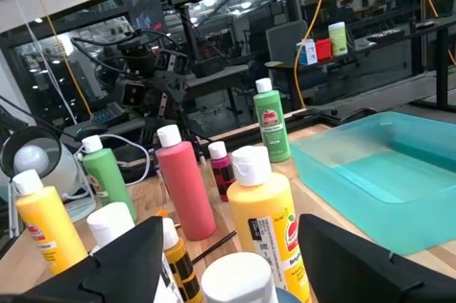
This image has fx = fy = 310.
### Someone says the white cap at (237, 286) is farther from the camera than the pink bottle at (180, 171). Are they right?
no

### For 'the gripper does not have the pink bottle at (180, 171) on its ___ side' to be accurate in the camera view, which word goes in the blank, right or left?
right

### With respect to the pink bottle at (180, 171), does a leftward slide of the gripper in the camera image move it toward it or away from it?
toward it

